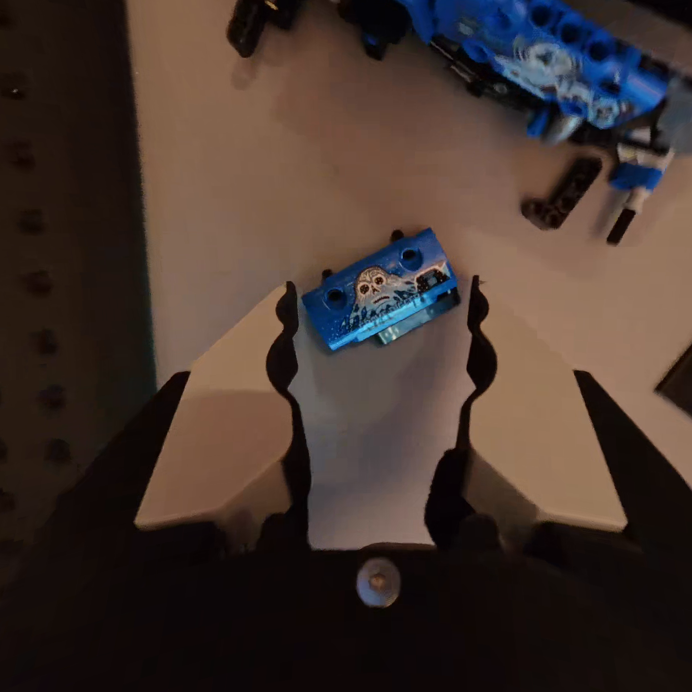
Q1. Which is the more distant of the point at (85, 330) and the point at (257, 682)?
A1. The point at (85, 330).

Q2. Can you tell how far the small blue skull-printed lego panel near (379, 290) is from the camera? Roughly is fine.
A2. Approx. 6 in.

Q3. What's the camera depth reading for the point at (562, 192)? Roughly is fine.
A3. Approx. 5 in.

